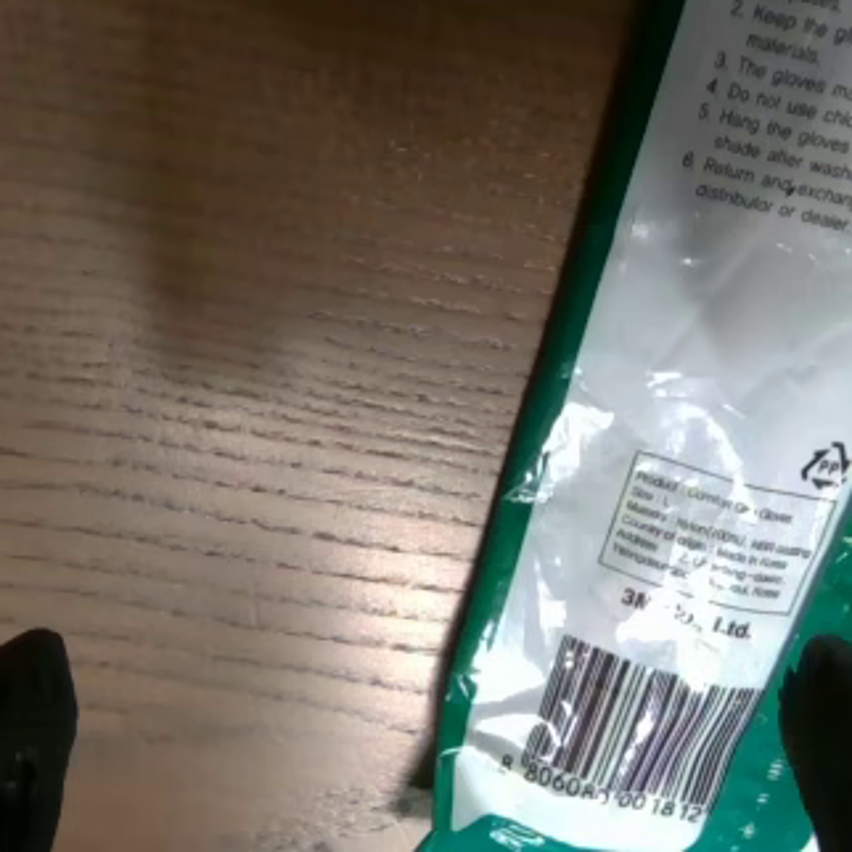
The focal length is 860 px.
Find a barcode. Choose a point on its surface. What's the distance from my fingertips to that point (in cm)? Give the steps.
Where the fingertips would meet: pixel (415, 681), depth ~ 9.5 cm
Barcode: pixel (639, 734), depth ~ 15.2 cm
Forward = object depth - fingertip depth = 15.2 - 9.5 = 5.7 cm
Right of the fingertips ~ 3.9 cm
Down from the fingertips ~ 3.0 cm
Straight-line distance = sqrt(forward**2 + right**2 + down**2) = sqrt(5.7**2 + 3.9**2 + 3.0**2) = 7.5 cm
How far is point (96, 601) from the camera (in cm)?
15.7
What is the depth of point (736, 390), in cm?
13.3
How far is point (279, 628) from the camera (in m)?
0.16
